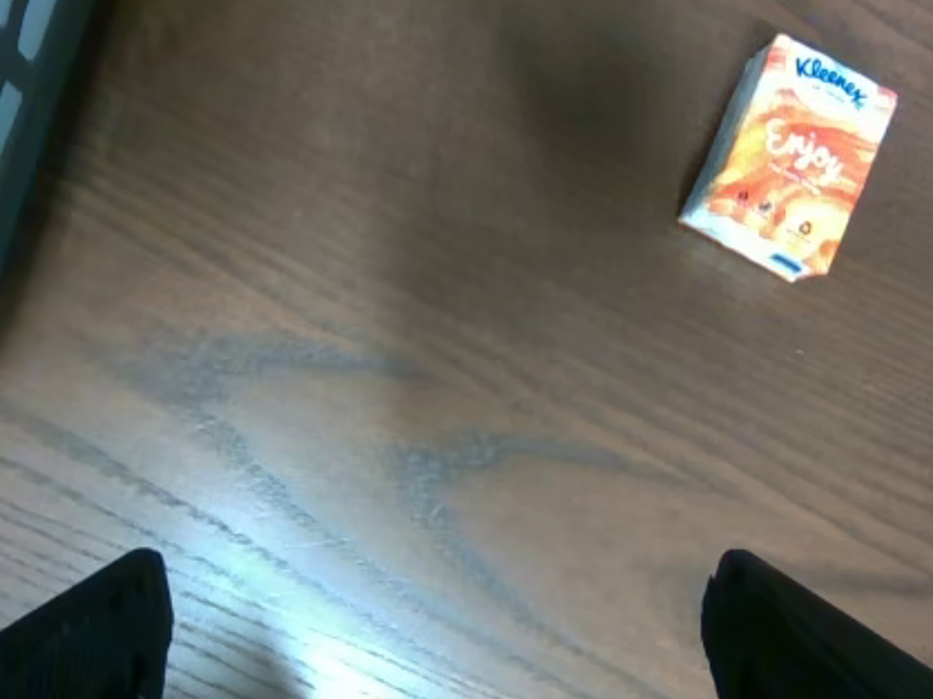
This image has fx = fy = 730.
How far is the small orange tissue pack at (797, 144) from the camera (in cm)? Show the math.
True size ≈ 7.5 cm
Edge pixels: (748, 257), (834, 61)
Size in pixels = √((834 − 748)² + (257 − 61)²) = 214 px
Depth = focal length × true size / size in pixels = 730 × 7.5 / 214 = 25.6 cm
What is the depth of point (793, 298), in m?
0.277
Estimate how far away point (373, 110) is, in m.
0.272
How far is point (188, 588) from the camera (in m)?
0.254
